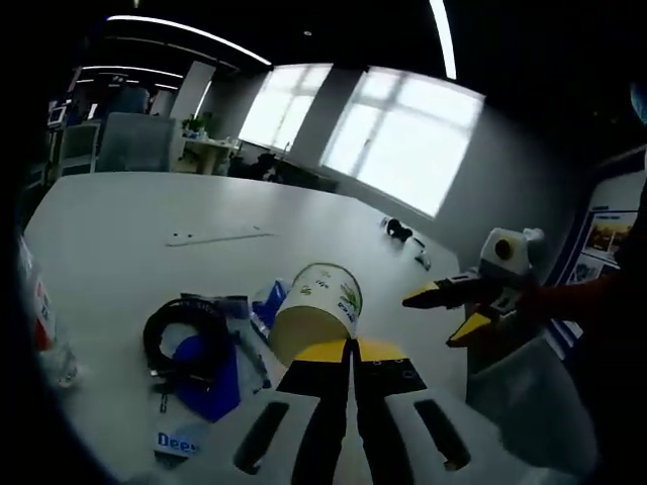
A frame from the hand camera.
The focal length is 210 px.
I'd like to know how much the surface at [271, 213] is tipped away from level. ~0 deg
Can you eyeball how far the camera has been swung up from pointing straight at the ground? ~70 deg
